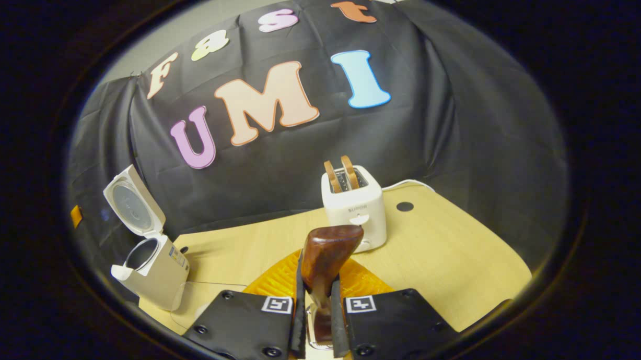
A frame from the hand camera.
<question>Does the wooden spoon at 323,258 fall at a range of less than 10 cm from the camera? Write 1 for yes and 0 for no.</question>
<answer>1</answer>
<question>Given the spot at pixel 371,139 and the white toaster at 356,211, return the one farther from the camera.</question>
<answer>The spot at pixel 371,139</answer>
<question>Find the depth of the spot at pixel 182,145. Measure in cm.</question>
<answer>Roughly 54.7 cm</answer>
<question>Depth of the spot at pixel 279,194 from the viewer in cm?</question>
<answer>Roughly 69.1 cm</answer>
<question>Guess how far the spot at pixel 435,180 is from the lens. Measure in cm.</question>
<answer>Roughly 61.0 cm</answer>
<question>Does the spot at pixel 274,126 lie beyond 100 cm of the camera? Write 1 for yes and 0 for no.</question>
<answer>0</answer>
